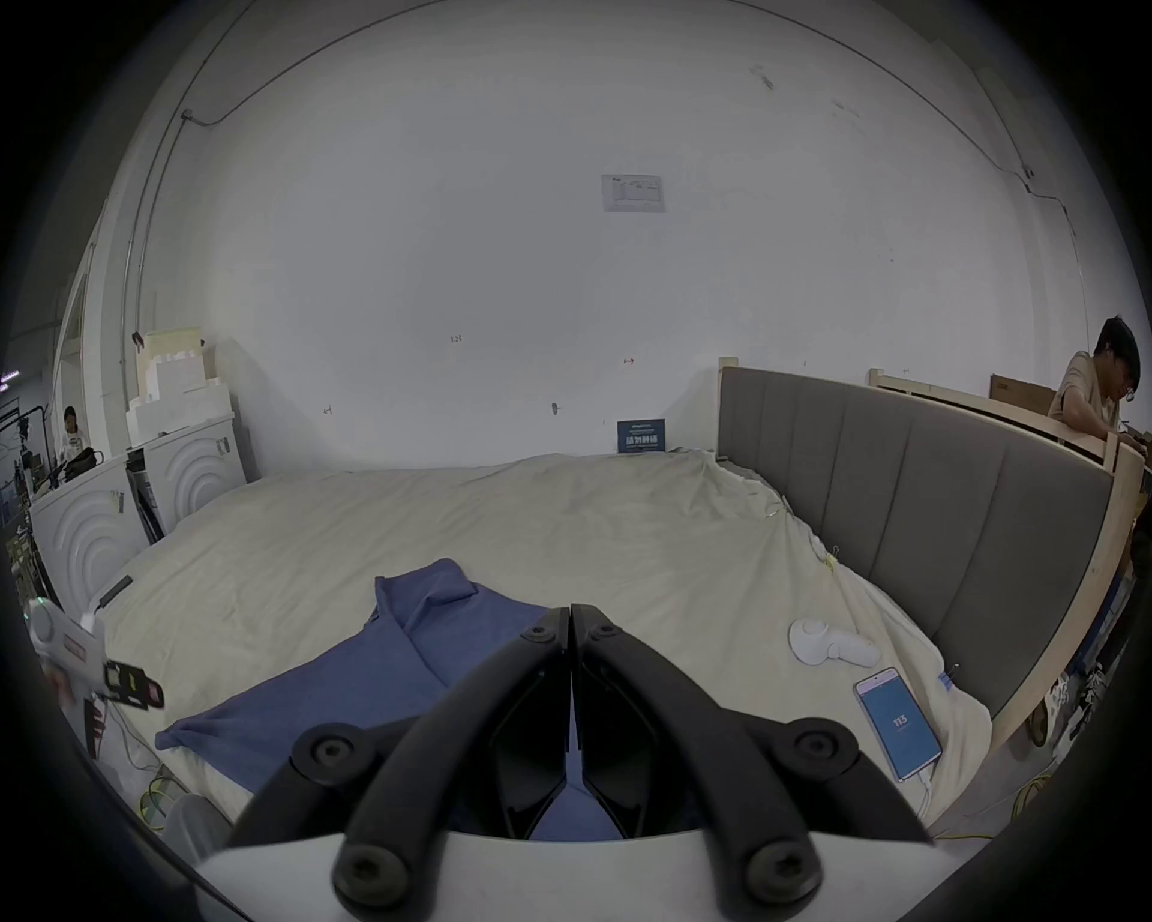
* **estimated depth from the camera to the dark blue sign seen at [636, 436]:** 48.6 inches.
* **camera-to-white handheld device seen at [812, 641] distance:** 12.5 inches.
